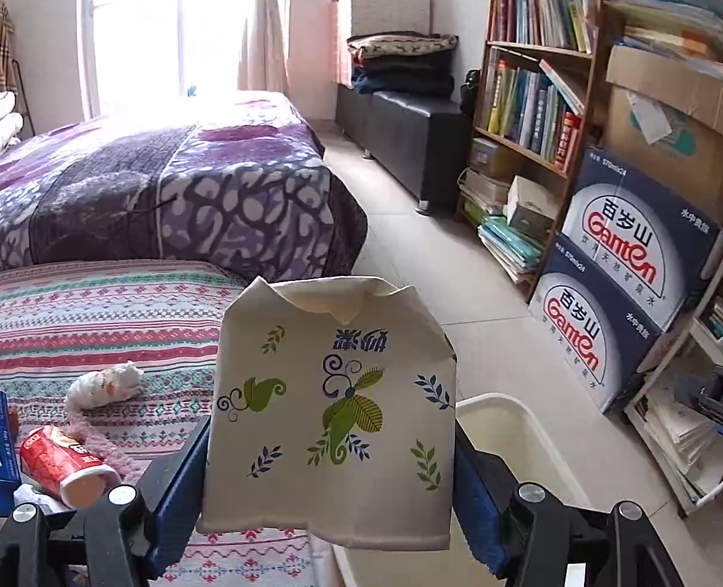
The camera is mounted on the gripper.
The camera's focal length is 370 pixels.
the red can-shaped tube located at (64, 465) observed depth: 17.7 centimetres
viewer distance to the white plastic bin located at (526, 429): 31.8 centimetres
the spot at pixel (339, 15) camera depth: 171.9 centimetres
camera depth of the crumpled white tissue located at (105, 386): 26.3 centimetres
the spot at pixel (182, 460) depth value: 7.9 centimetres
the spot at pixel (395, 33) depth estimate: 157.7 centimetres
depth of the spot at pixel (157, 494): 6.5 centimetres
